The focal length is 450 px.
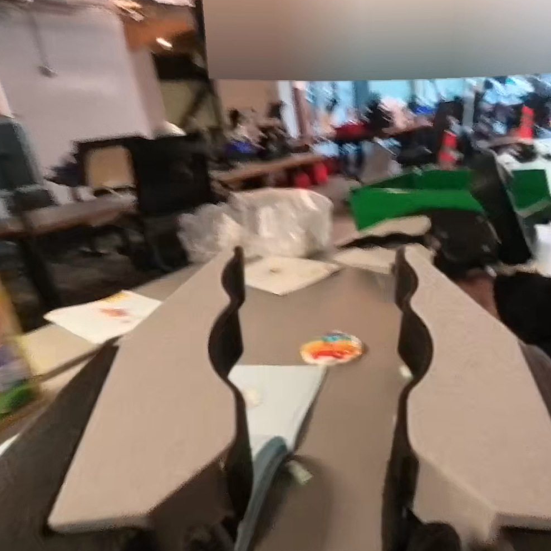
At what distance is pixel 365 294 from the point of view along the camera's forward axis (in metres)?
0.606

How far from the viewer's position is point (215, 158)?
196.03 inches

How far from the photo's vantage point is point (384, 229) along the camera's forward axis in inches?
18.48

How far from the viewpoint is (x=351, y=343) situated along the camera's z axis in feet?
1.526

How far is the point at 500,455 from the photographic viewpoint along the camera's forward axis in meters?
0.066

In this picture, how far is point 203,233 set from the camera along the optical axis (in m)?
0.857

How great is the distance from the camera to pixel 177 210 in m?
2.473

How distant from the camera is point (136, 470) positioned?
0.069 meters

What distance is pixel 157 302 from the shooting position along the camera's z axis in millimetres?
718
